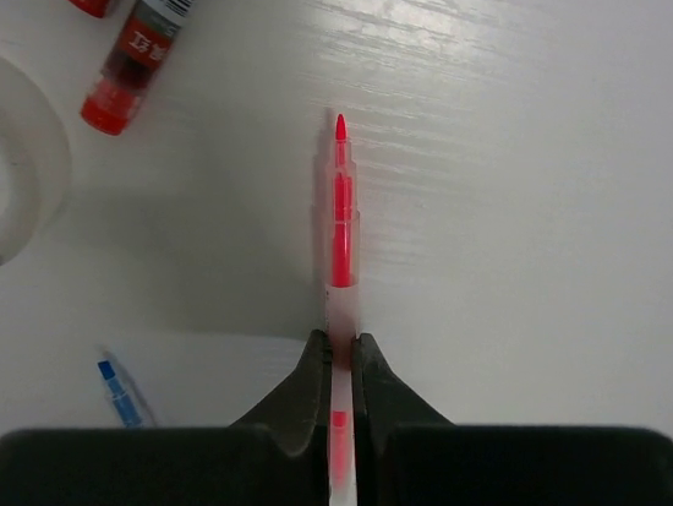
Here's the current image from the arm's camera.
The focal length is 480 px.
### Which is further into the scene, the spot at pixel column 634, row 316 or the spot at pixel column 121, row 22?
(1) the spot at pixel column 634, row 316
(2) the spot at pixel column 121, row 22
1

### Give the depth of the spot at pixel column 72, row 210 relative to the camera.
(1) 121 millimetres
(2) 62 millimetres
1

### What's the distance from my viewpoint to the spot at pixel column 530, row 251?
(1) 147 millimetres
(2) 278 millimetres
1

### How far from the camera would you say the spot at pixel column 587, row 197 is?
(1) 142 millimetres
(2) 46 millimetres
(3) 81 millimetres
1

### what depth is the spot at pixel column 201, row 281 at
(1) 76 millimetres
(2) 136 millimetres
2

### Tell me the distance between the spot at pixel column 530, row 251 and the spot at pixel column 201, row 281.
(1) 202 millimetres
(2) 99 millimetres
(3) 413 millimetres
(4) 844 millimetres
2

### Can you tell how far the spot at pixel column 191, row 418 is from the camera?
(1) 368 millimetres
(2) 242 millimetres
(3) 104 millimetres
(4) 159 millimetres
4

